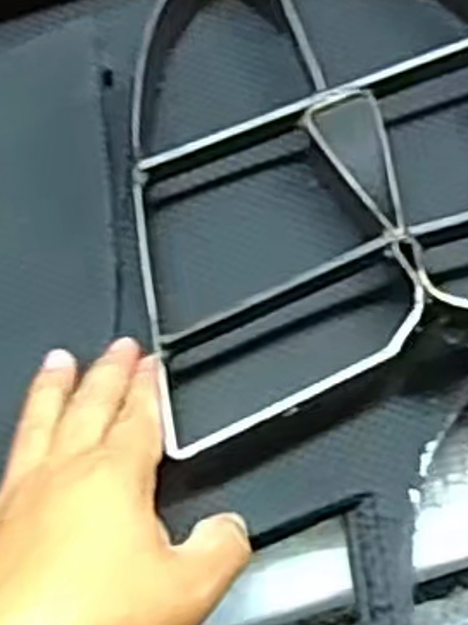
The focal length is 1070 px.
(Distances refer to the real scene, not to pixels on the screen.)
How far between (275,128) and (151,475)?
17.3cm

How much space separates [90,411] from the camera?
42.7 cm

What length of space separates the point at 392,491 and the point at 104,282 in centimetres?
16.0

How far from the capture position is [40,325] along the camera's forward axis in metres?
0.481

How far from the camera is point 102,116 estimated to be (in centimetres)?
51.0

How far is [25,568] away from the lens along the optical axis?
1.167 feet

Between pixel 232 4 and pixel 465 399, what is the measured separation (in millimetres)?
229

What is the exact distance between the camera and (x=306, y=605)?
47.5 cm

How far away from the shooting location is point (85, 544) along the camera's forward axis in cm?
36.4

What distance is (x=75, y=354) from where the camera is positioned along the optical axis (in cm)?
47.1

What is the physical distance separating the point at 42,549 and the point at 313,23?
0.308m

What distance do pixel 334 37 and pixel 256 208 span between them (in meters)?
0.103

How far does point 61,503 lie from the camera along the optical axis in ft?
1.232

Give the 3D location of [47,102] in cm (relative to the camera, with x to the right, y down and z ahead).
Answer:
(-8.7, -9.7, 51.0)

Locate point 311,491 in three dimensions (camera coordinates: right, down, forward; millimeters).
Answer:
(32, 74, 435)

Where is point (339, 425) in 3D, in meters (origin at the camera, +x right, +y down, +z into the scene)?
(0.044, 0.048, 0.450)

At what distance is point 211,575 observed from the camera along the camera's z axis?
0.382 metres
